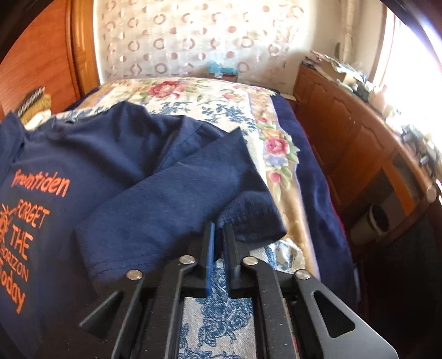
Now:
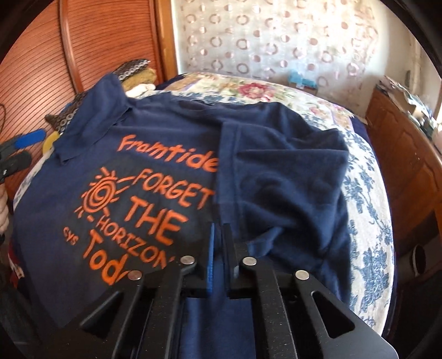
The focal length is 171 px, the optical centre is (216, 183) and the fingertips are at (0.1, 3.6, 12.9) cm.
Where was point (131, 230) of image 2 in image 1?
[12, 252]
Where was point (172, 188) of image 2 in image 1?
[30, 212]
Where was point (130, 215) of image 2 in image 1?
[12, 240]
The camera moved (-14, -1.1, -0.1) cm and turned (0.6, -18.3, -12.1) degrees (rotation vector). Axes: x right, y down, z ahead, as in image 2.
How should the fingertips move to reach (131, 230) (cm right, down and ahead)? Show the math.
In image 1: (12, 252)
Lens distortion: too large to triangulate
Depth ≈ 14.4 cm
Right of the camera ≈ -8.2 cm
Down from the camera ≈ 4.5 cm
Offset = (right, down, depth) - fingertips = (-8.2, 4.5, 14.4) - (0.1, 3.6, 12.9) = (-8.3, 0.9, 1.5) cm
Is that point where the fingertips would close? no
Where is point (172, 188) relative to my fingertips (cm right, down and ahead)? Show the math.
In image 1: (30, 212)
Lens distortion: too large to triangulate
Depth ≈ 17.5 cm
Right of the camera = (x - centre x) × depth / focal length = (172 - 216) × 17.5 / 171 = -4.5 cm
Down from the camera = (y - centre y) × depth / focal length = (188 - 183) × 17.5 / 171 = 0.5 cm
Offset = (right, down, depth) - fingertips = (-4.5, 0.5, 17.5) - (0.1, 3.6, 12.9) = (-4.6, -3.1, 4.6) cm
Is that point where the fingertips would close? no
